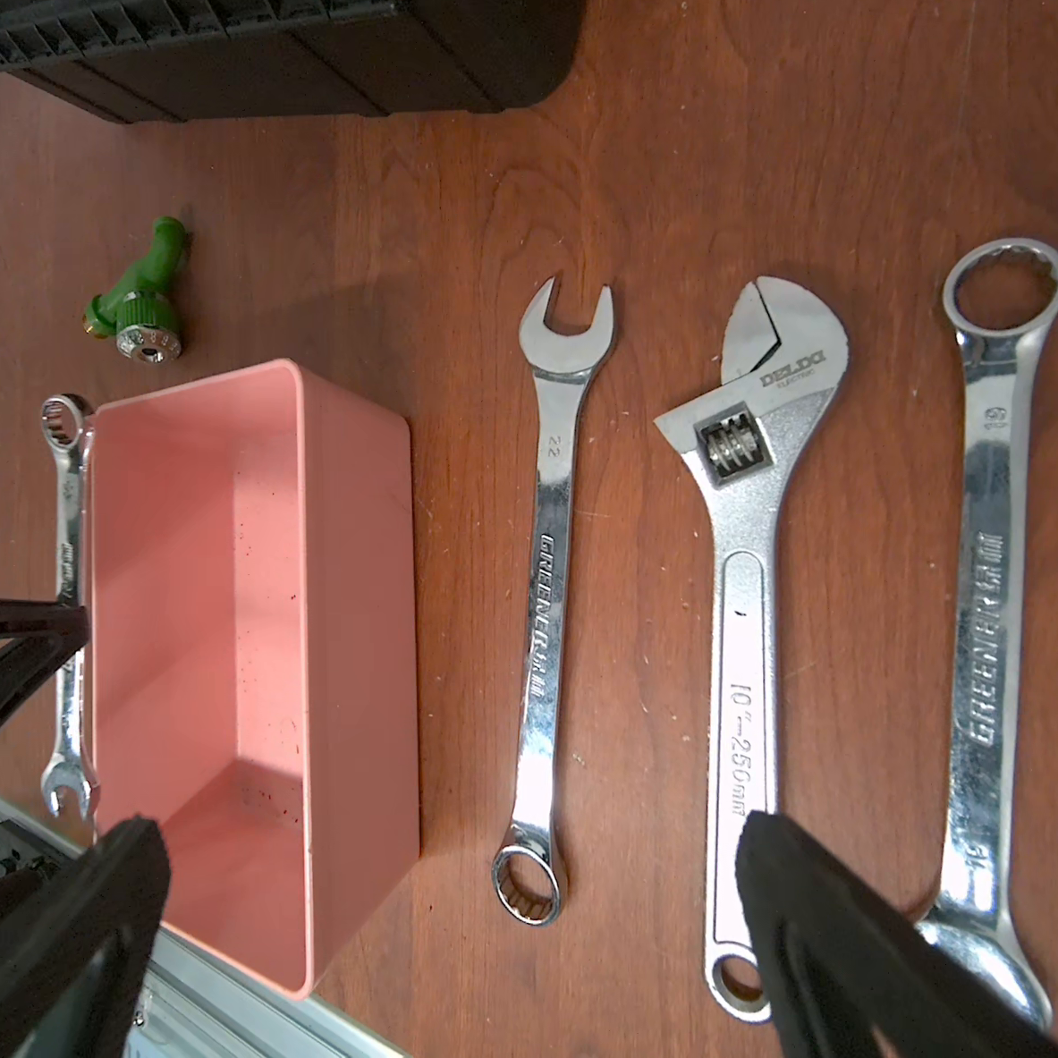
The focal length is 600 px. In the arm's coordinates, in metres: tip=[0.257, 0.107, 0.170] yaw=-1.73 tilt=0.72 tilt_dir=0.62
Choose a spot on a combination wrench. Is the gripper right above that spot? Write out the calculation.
Combination wrench: pixel (969, 929)
Where the gripper would land: (684, 668)
Offset right in the picture ≈ 0.085 m
Offset up in the picture ≈ -0.062 m
Picture right, in the arm's axes = (cos(yaw), sin(yaw)) = (cos(-1.73), sin(-1.73)) = (-0.159, -0.987)
Picture up, in the arm's axes = (-sin(yaw), cos(yaw)) = (0.987, -0.159)
Move = offset right * picture right + offset up * picture up = 0.085 * (-0.159, -0.987) + (-0.062) * (0.987, -0.159) = (-0.075, -0.074) m
Goal = tip + move = (0.257, 0.107) + (-0.075, -0.074) = (0.182, 0.033) m
Length of the move = sqrt((-0.075)^2 + (-0.074)^2) = 0.105 m
Lined up (within 0.02 m)? 0.105 >= 0.02, so no
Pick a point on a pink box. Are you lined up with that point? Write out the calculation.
Pink box: pixel (254, 690)
Where the gripper would land: (684, 668)
Offset right in the picture ≈ -0.247 m
Offset up in the picture ≈ -0.042 m
Picture right, in the arm's axes = (cos(yaw), sin(yaw)) = (cos(-1.73), sin(-1.73)) = (-0.159, -0.987)
Picture up, in the arm's axes = (-sin(yaw), cos(yaw)) = (0.987, -0.159)
Move = offset right * picture right + offset up * picture up = -0.247 * (-0.159, -0.987) + (-0.042) * (0.987, -0.159) = (-0.002, 0.250) m
Goal = tip + move = (0.257, 0.107) + (-0.002, 0.250) = (0.255, 0.357) m
Length of the move = sqrt((-0.002)^2 + 0.250^2) = 0.250 m
Lined up (within 0.02 m)? 0.250 >= 0.02, so no
